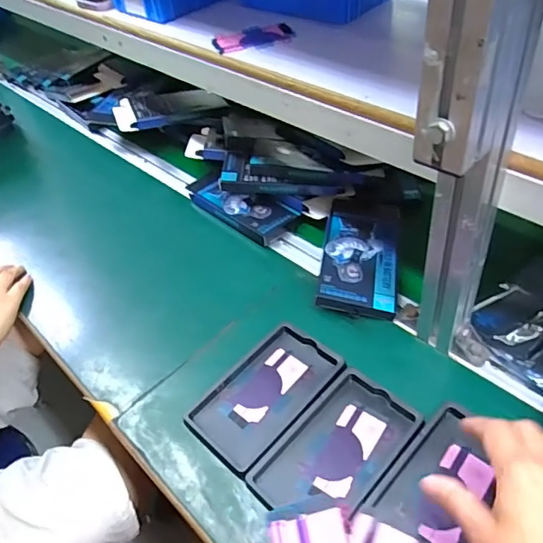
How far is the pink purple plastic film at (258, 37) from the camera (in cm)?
60.8
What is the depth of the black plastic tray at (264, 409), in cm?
51.3
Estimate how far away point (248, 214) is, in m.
0.73
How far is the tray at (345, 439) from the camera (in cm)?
46.6
